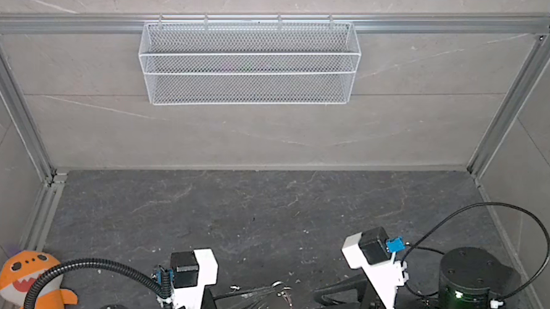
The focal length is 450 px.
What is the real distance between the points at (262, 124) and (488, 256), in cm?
76.7
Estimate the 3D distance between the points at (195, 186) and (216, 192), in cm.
5.9
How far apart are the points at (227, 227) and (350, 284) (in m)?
0.571
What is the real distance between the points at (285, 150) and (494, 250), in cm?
56.5
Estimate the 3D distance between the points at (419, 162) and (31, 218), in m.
1.062
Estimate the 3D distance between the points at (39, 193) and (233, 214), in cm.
55.7
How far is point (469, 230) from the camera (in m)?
1.108
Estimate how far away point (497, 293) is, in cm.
41.9
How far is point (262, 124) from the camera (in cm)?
114.6
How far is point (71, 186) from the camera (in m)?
1.195
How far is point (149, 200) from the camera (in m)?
1.167
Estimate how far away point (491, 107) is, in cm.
110.4
